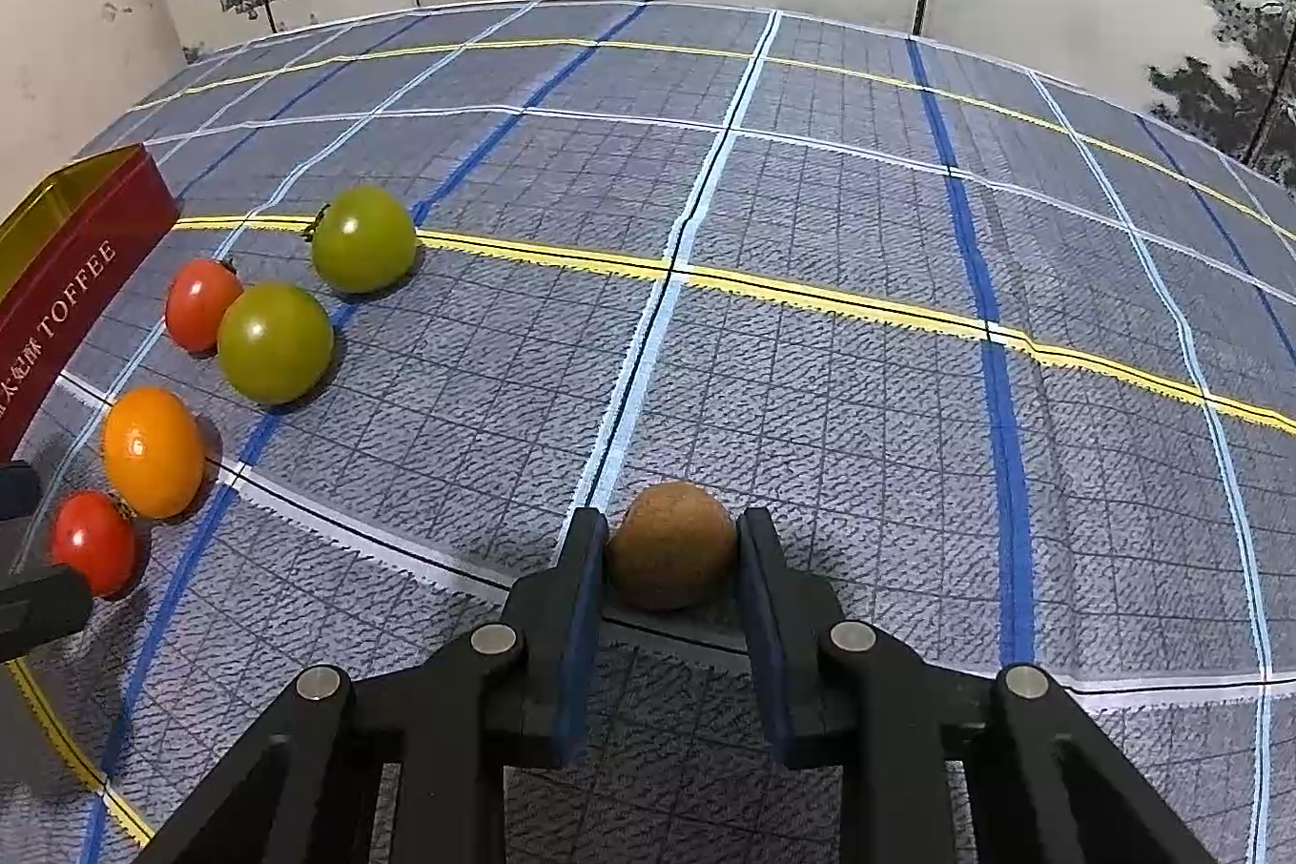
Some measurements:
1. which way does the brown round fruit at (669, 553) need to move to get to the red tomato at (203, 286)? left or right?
Left.
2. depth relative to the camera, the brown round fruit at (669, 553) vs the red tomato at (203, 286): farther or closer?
Closer.
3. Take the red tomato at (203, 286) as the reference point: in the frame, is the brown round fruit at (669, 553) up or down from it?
Down.
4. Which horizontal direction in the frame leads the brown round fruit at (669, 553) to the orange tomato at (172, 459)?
Left.
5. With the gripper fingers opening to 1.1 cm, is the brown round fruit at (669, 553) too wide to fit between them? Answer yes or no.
Yes.
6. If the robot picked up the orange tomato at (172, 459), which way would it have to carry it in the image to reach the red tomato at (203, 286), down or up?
Up.
